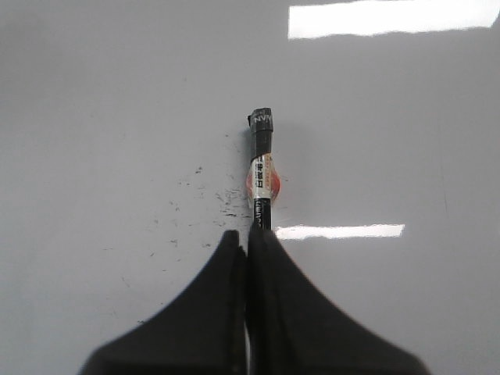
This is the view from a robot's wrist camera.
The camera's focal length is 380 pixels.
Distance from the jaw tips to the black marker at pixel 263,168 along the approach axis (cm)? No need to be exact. Roughly 21 centimetres ahead of the tips.
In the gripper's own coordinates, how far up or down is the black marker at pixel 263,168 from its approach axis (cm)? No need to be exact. Move the gripper 4 centimetres down.
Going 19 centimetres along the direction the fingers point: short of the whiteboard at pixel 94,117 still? yes
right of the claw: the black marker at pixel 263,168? yes
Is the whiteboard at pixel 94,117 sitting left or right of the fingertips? Looks like left.
